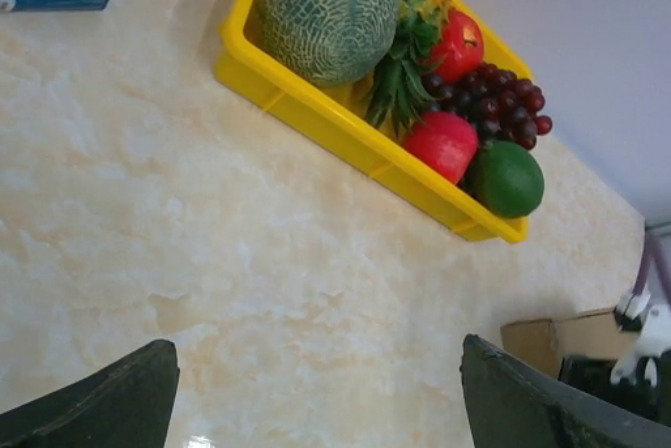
1. If the image were flipped so that up becomes down, which side of the melon at (328,21) would the green fruit at (505,179) be on, left or right?
Right.
2. A bar sliding in from the left side of the image would reach which one last, the melon at (328,21) or the green fruit at (505,179)?
The green fruit.
